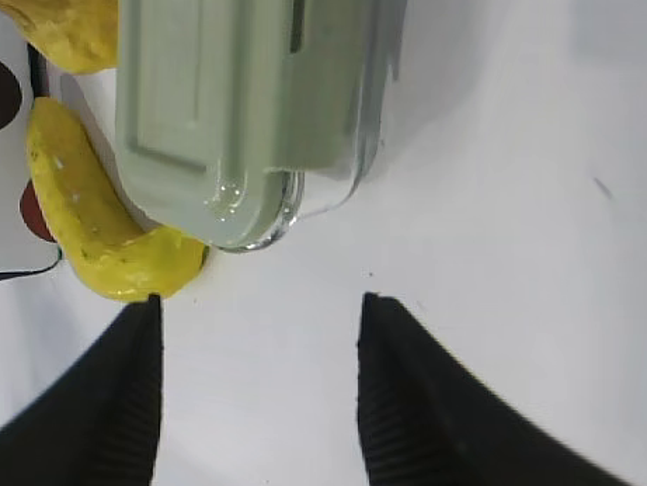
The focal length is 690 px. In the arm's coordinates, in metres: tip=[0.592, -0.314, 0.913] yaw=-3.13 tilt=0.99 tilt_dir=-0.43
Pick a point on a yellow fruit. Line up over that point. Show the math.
Yellow fruit: at (124, 263)
Going straight down, the gripper lands at: (572, 274)
Gap right in the image ~ -0.200 m
Gap up in the image ~ -0.019 m
Image right, in the arm's axes = (cos(yaw), sin(yaw)) = (cos(-3.13), sin(-3.13)) = (-1.000, -0.012)
Image up, in the arm's axes = (-sin(yaw), cos(yaw)) = (0.012, -1.000)
Move = gap right * image right + gap up * image up = -0.200 * (-1.000, -0.012) + (-0.019) * (0.012, -1.000) = (0.200, 0.021) m
Goal = tip + move = (0.592, -0.314) + (0.200, 0.021) = (0.792, -0.293) m
Distance to move = sqrt(0.200**2 + 0.021**2) = 0.201 m
Lined up before moving (within 0.02 m)? 0.201 >= 0.02, so no
